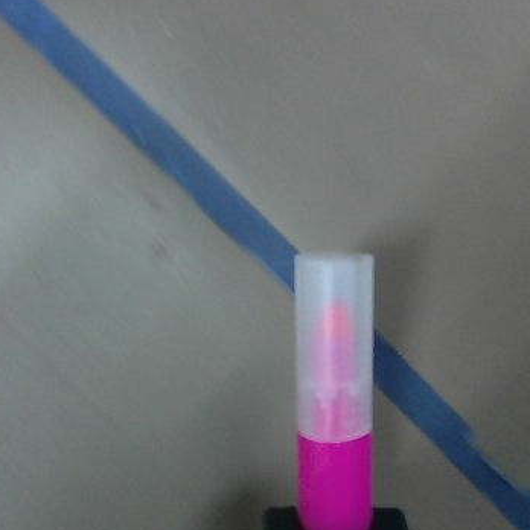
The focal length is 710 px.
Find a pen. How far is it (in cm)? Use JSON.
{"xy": [332, 280], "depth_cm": 13.9}
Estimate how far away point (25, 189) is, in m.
0.184
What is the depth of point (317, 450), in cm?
14.1
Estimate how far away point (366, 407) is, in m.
0.143
